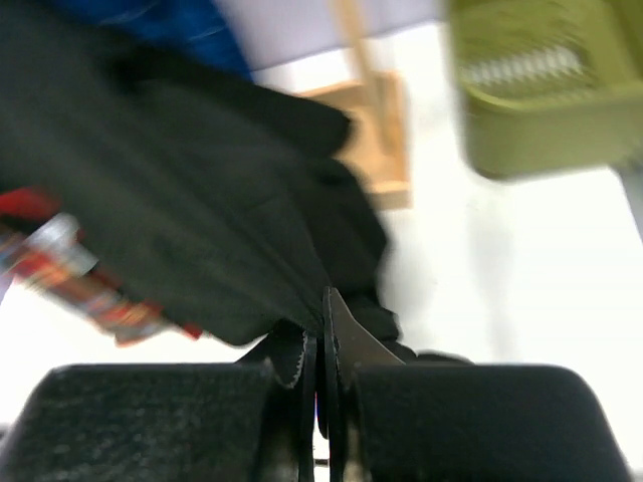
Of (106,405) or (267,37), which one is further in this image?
(267,37)

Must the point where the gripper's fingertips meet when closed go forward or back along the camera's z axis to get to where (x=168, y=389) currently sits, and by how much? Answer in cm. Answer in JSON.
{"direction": "back", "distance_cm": 11.6}

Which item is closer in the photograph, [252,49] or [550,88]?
[550,88]

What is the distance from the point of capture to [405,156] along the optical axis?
0.556 m

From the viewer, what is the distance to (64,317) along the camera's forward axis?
71.5 cm

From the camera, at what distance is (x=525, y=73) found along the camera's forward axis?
594 mm

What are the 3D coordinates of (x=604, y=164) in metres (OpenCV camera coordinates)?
(0.348, -0.101, 0.485)

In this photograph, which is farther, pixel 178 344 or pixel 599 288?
pixel 178 344

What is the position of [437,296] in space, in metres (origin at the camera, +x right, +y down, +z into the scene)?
(0.144, 0.066, 0.505)

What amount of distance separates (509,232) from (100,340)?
664 millimetres

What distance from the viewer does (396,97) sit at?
60.8 cm

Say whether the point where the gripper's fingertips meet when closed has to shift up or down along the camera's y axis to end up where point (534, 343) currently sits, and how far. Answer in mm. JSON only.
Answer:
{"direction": "down", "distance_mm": 93}

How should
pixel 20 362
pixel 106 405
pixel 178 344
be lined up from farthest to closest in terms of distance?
pixel 20 362 > pixel 178 344 > pixel 106 405

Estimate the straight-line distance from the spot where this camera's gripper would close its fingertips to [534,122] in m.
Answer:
0.375

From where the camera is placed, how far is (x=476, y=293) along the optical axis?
49.0cm

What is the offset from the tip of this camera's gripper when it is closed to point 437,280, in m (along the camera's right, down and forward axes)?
(0.148, 0.027, 0.365)

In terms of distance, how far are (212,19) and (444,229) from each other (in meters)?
0.446

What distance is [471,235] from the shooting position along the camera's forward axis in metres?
0.525

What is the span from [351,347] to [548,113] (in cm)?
40.7

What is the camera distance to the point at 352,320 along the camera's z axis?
108 millimetres

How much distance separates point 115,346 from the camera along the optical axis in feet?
2.118

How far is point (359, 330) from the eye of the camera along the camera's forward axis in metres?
0.101

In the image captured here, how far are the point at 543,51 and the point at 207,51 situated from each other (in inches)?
20.04

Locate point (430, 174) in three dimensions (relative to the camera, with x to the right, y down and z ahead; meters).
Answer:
(0.157, -0.106, 0.587)

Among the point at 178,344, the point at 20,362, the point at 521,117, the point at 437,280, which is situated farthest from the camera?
the point at 20,362

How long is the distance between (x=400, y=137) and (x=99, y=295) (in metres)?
0.447

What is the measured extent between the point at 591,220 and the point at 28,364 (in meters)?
0.920
